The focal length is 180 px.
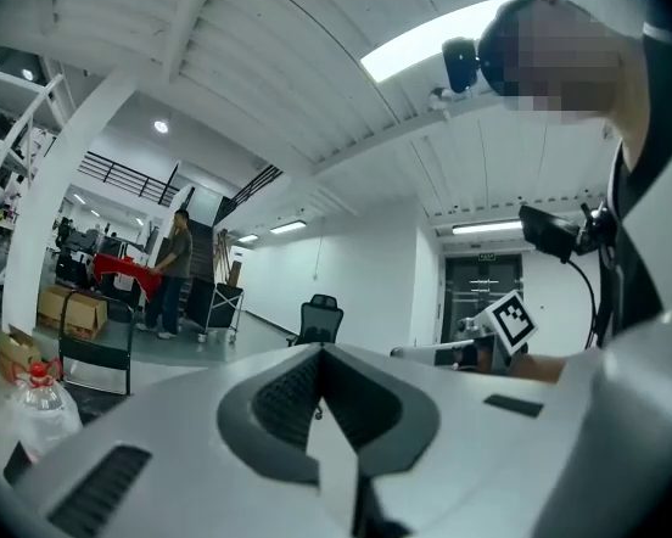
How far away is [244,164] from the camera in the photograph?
6.062 meters

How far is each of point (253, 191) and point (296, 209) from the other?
1.634 meters

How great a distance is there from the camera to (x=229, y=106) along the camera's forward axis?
4.287ft

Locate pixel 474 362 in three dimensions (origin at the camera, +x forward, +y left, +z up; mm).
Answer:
(194, -175, -120)

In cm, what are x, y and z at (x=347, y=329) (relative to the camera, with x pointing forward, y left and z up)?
(282.2, -18.5, -94.3)

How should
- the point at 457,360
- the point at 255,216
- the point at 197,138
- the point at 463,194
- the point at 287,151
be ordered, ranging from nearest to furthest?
the point at 457,360
the point at 287,151
the point at 463,194
the point at 255,216
the point at 197,138

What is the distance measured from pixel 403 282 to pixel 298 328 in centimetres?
220.5

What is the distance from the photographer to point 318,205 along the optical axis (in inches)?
132.11

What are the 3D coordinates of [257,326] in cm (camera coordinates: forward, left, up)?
(380.2, 172.1, -130.9)

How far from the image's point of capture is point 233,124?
1.406 m

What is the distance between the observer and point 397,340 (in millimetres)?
2305

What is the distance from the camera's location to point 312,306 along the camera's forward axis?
2211 millimetres

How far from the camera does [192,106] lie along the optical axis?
109.3 cm

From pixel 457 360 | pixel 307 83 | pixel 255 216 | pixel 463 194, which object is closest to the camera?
pixel 457 360

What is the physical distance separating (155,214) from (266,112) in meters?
6.079

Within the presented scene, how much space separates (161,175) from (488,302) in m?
10.877

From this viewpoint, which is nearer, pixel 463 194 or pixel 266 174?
pixel 463 194

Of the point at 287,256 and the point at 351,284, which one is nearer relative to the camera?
the point at 351,284

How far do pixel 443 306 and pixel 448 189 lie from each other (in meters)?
3.030

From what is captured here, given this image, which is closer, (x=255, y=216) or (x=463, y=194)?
(x=463, y=194)

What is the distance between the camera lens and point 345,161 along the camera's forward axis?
1.871 meters

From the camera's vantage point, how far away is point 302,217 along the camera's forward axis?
3.966m

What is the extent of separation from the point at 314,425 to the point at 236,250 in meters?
5.582
